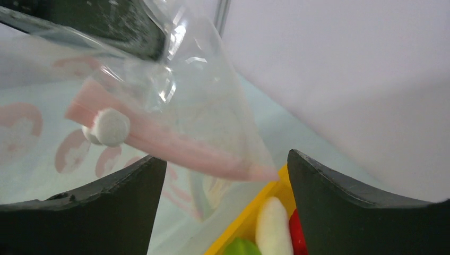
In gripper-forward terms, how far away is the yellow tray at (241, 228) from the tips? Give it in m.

0.024 m

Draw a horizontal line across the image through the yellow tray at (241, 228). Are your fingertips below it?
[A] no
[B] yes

A

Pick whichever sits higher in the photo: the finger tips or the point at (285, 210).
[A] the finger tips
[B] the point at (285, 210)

A

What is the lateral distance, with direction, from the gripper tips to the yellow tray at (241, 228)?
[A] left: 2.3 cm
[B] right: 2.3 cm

B

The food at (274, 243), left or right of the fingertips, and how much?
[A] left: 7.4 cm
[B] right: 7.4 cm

B

